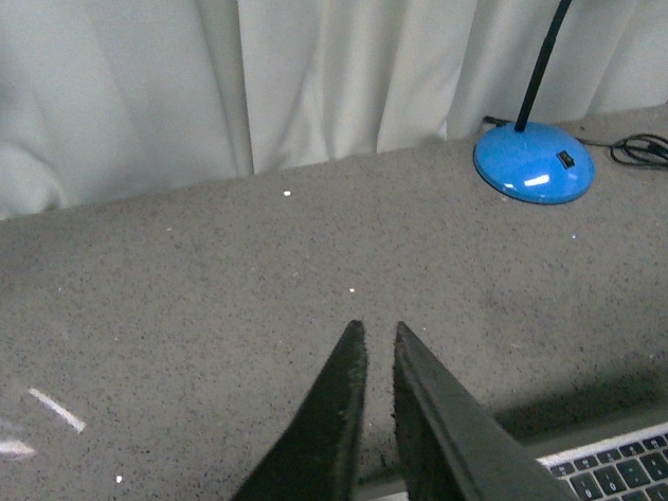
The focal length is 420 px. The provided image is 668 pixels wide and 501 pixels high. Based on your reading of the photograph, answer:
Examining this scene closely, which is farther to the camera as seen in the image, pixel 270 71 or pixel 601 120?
pixel 601 120

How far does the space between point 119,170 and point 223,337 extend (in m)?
0.234

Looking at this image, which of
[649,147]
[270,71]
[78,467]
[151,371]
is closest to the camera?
[78,467]

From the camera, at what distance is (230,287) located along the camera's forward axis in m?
0.415

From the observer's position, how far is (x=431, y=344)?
37.2cm

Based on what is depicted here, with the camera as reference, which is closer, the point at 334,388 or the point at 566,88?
the point at 334,388

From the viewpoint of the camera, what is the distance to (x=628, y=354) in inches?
14.25

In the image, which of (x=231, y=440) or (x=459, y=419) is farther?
(x=231, y=440)

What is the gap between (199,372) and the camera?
0.357 meters

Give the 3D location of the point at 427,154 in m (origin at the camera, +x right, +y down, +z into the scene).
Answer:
(0.120, -0.124, 0.545)

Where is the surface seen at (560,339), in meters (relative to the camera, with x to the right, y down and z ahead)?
(0.202, 0.079, 0.373)

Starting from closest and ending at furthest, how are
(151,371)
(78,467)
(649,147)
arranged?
(78,467) < (151,371) < (649,147)

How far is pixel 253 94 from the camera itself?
0.436 meters

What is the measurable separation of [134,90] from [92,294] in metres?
0.202

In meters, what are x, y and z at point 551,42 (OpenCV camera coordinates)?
(0.221, -0.212, 0.431)

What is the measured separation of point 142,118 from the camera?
424mm

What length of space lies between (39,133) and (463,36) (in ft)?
1.502

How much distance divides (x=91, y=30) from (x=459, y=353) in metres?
0.418

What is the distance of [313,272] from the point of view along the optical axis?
42.5 cm

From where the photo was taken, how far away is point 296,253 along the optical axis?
1.450 feet

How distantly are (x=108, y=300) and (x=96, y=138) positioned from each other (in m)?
0.167

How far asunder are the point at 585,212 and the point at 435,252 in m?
0.187

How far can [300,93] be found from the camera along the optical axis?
0.465 metres
